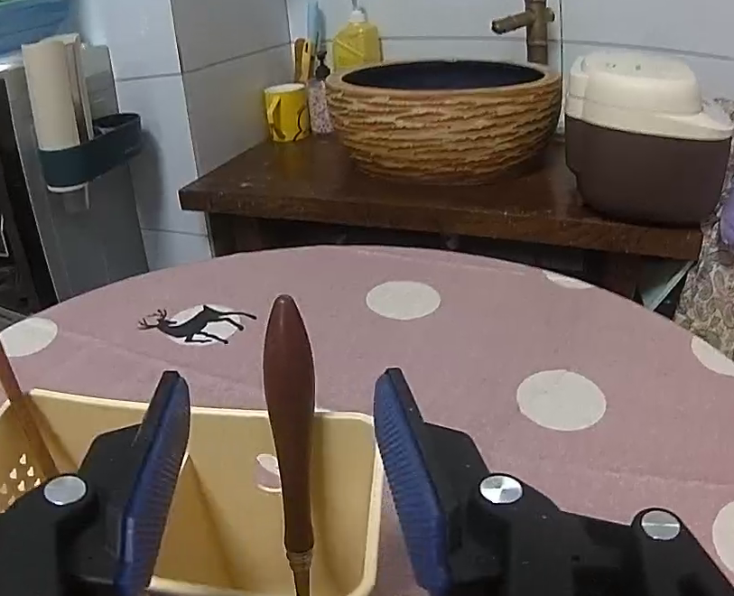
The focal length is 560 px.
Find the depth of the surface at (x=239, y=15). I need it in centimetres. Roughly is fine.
94

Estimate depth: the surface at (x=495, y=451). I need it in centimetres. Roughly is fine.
36

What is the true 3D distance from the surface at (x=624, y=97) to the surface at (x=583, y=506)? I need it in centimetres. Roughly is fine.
46

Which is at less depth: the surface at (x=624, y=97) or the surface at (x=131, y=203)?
surface at (x=624, y=97)

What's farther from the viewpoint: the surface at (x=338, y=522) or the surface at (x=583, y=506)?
surface at (x=583, y=506)

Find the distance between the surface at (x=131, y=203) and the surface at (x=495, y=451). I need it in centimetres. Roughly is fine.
87

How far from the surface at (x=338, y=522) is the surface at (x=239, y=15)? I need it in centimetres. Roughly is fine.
99

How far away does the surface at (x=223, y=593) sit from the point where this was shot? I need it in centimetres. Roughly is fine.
12

